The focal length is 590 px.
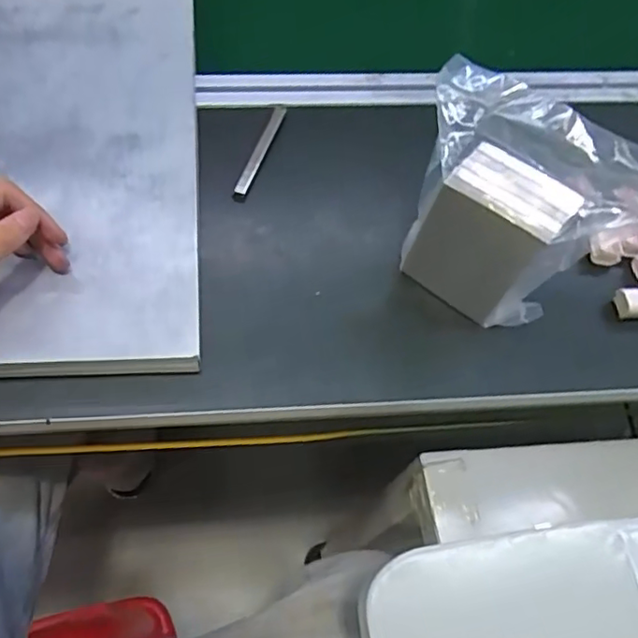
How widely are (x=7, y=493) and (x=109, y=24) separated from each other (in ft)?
1.535

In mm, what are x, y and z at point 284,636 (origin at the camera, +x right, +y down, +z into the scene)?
(-31, 271, 502)

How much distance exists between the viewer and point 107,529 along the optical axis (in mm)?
1009

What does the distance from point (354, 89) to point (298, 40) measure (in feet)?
2.335

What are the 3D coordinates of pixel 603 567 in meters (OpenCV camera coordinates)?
(0.158, 0.140, 0.351)

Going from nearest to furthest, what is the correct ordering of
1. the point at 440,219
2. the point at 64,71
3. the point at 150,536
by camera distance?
1. the point at 440,219
2. the point at 64,71
3. the point at 150,536

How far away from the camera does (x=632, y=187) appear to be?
14.16 inches

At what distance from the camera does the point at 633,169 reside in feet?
1.174

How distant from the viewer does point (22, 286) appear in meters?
0.396

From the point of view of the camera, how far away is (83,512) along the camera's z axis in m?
1.001

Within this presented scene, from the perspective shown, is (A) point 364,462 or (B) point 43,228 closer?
(B) point 43,228

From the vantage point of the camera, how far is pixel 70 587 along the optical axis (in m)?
0.970

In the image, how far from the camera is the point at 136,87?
0.494 m

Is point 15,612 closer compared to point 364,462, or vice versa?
point 15,612

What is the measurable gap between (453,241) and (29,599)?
482mm

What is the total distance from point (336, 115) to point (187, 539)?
79.6 cm

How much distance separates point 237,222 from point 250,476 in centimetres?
67.0

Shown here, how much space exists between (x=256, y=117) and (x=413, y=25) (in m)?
0.799

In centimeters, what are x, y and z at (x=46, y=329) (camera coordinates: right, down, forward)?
(-18.6, 0.7, 38.0)

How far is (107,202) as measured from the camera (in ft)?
1.437

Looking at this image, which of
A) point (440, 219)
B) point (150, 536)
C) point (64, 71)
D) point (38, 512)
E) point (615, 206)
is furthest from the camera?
point (150, 536)

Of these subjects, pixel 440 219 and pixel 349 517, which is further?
pixel 349 517

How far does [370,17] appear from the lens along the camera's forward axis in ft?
3.729
